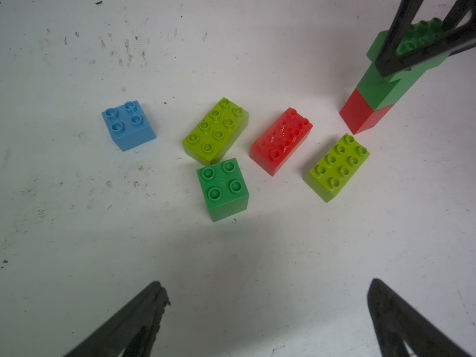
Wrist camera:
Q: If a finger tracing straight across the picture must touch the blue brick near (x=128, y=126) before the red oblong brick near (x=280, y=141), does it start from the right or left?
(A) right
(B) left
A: (B)
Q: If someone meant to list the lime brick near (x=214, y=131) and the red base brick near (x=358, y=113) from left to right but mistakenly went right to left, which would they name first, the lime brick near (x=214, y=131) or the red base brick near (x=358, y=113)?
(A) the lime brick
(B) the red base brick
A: (B)
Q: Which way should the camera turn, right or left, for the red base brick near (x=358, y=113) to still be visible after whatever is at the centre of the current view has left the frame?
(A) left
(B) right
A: (B)
